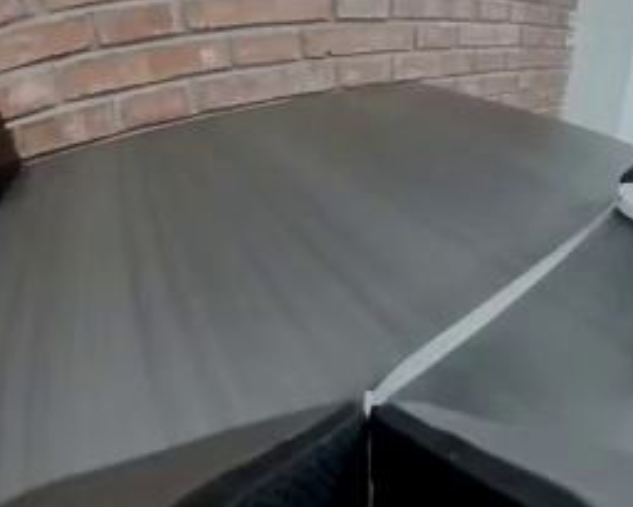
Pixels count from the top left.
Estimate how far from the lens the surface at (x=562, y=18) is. Approx. 794 mm.
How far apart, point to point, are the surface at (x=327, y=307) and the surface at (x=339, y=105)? Approx. 422 mm.
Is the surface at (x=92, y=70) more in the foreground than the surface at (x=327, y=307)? No.
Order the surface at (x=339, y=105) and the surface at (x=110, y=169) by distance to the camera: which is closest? The surface at (x=110, y=169).
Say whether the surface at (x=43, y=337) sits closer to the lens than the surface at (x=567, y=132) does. Yes.
